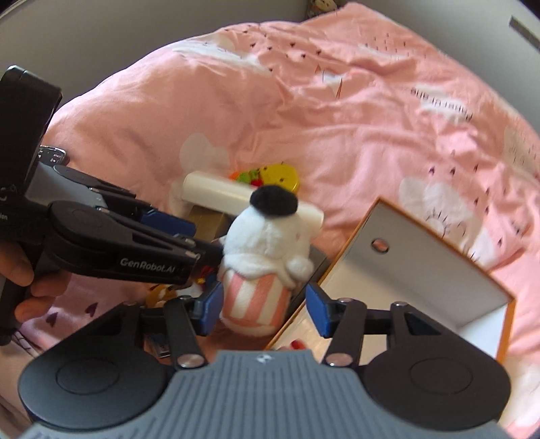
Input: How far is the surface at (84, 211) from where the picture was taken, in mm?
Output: Roughly 104 millimeters.
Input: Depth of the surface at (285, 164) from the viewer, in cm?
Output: The depth is 34 centimeters.
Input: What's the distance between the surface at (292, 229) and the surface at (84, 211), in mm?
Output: 141 millimeters
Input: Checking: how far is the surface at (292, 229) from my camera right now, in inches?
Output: Around 7 inches.
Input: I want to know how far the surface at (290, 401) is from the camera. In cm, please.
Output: 4 centimeters or so.
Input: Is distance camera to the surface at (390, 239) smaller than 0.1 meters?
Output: nope
